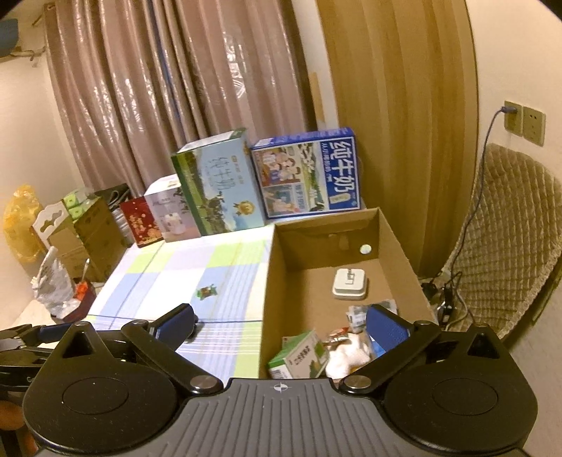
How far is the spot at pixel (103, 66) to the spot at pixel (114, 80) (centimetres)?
15.6 cm.
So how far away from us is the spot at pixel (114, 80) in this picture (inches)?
49.5 in.
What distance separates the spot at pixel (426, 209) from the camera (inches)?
33.2 in.
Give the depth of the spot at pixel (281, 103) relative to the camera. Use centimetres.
141.8 cm.
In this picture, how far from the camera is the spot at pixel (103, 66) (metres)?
1.183 m.
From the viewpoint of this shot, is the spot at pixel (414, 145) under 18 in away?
No.
